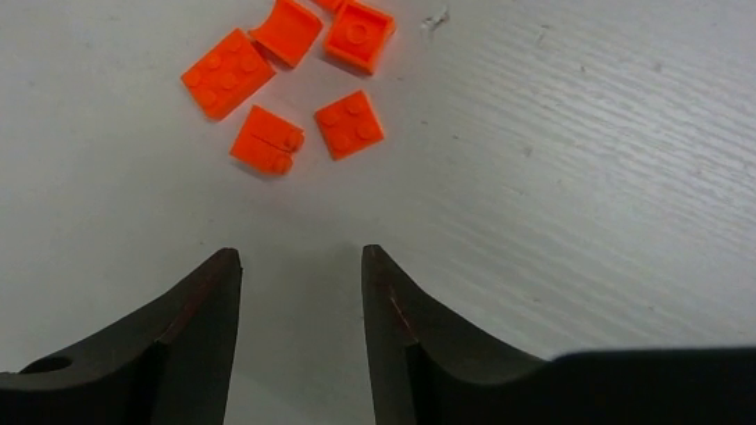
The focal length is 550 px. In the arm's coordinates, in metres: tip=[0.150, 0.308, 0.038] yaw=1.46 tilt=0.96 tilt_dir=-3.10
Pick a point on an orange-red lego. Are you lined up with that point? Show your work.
Orange-red lego: at (231, 71)
Where the gripper would land if it went straight down: (315, 255)
Error right in the picture: about -0.022 m
Error up in the picture: about 0.055 m
Picture right, in the arm's axes = (cos(yaw), sin(yaw)) = (cos(1.46), sin(1.46)) = (0.111, 0.994)
Picture up, in the arm's axes = (-sin(yaw), cos(yaw)) = (-0.994, 0.111)
Move = error right * picture right + error up * picture up = -0.022 * (0.111, 0.994) + 0.055 * (-0.994, 0.111) = (-0.057, -0.016) m
Target = tip + move = (0.150, 0.308) + (-0.057, -0.016) = (0.093, 0.292) m
Length of the move = sqrt((-0.057)^2 + (-0.016)^2) = 0.059 m
Lined up (within 0.02 m)? 0.059 >= 0.02, so no
